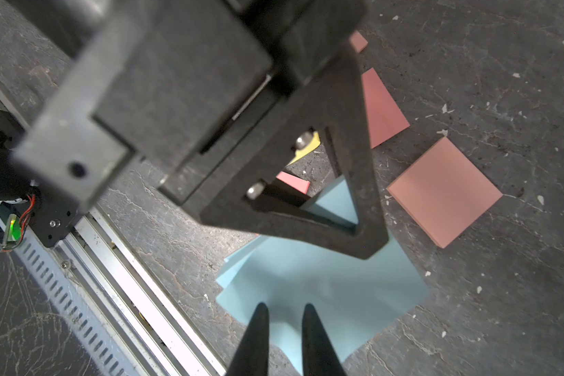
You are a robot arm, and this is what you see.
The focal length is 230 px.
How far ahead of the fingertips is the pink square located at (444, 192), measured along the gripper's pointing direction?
Around 5.9 in
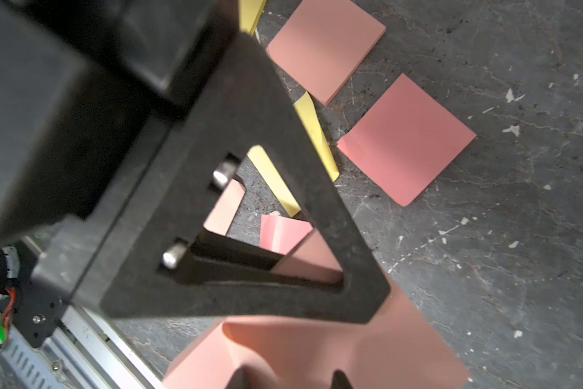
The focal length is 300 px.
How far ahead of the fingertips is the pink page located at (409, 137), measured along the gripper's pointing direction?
Around 7.1 in
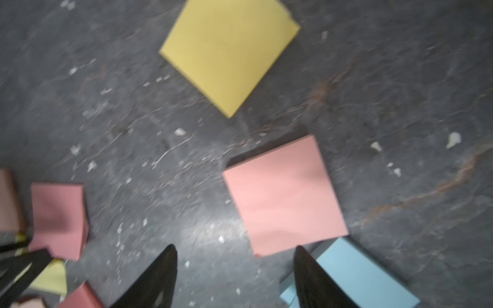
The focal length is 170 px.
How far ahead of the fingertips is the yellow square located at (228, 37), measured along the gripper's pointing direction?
Around 3.7 in
